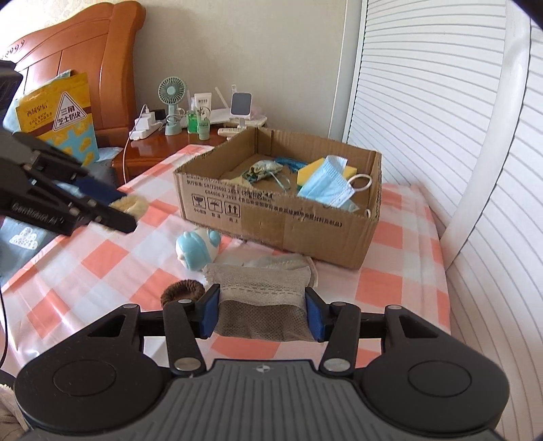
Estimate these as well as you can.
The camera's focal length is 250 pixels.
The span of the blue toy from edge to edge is 4.7 centimeters.
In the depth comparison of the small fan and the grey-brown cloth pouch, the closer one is the grey-brown cloth pouch.
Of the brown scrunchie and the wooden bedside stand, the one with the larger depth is the wooden bedside stand.
